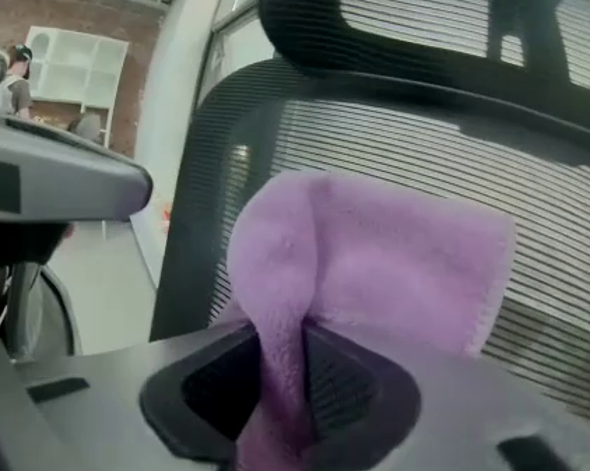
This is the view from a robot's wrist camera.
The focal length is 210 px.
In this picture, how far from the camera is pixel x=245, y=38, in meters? 1.042 m
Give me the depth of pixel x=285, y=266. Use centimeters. 10.4 cm
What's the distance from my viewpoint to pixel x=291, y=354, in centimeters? 9.9 cm
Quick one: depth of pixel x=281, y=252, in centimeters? 10.5 cm
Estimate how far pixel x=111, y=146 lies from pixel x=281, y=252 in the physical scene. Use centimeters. 267.2 cm
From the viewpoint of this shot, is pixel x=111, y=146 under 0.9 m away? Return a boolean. False
